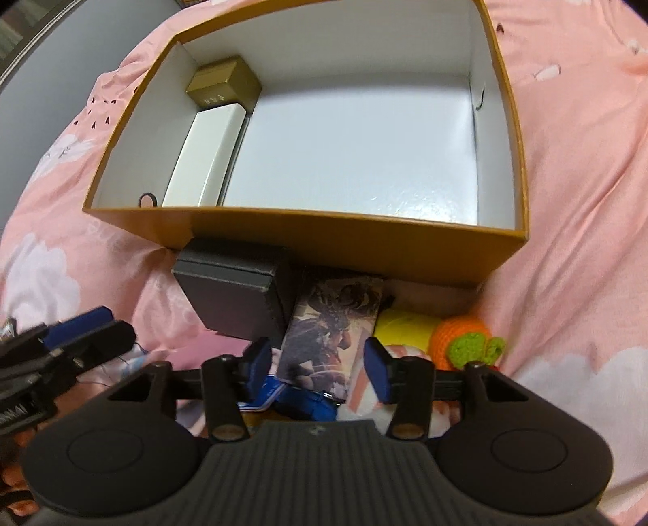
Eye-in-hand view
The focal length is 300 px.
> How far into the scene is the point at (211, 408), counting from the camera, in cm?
6.5 centimeters, roughly.
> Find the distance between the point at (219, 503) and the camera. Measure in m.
Close to 0.035 meters.
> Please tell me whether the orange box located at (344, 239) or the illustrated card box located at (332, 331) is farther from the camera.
The illustrated card box is further away.
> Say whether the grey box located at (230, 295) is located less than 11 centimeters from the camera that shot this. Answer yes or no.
no
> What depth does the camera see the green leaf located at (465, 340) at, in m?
Approximately 0.149 meters.
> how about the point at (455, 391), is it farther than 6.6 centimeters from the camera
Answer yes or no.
yes
